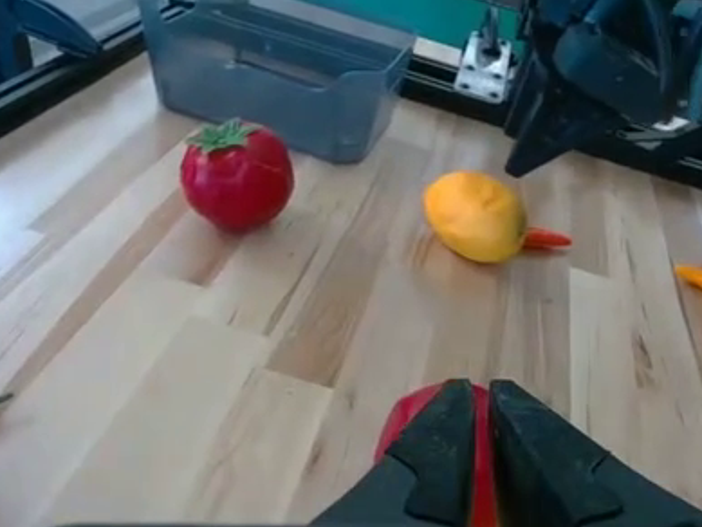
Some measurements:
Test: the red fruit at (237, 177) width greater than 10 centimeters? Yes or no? no
